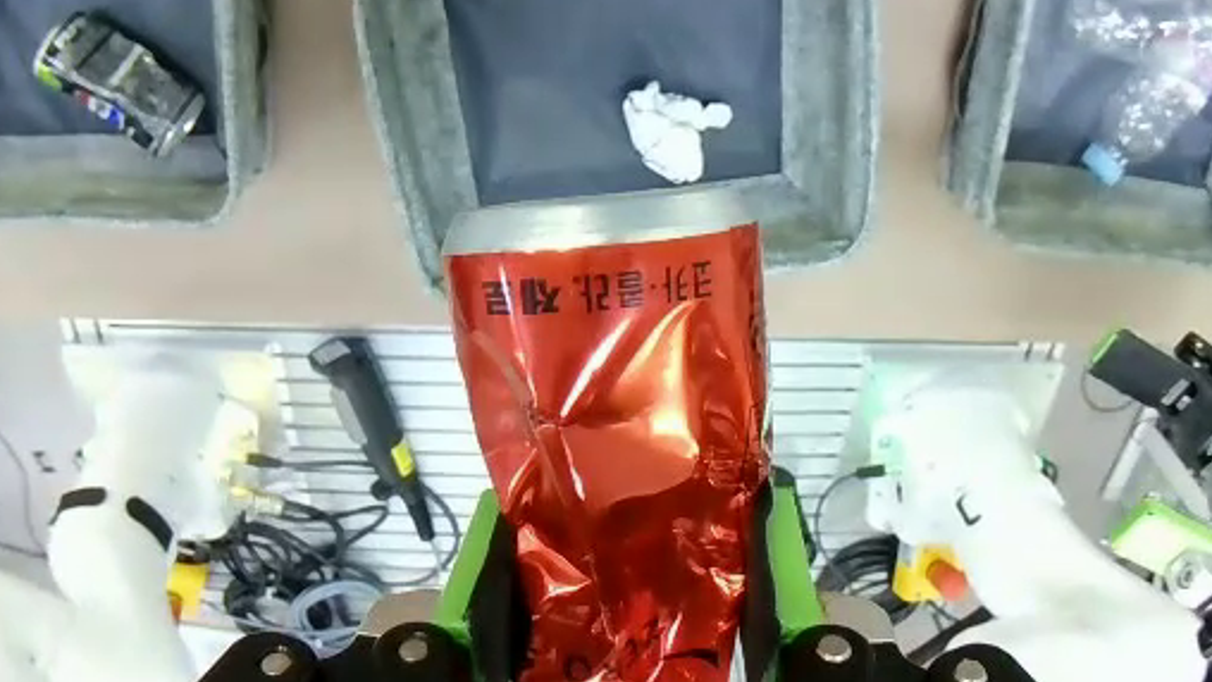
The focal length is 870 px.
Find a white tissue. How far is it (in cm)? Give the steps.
Position in the image: (664, 122)
Edge pixels: (623, 102), (699, 143)
Span in the image = √((699 - 623)² + (143 - 102)²) = 86 px
Real span ≈ 5.4 cm
Distance = focal length × real span / span in the image = 870 × 5.4 / 86 = 54.6 cm
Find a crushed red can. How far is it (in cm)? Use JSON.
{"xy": [611, 356], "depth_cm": 13.1}
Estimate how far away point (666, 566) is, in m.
0.136
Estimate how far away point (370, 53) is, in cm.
46.4
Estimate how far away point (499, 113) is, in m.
0.534
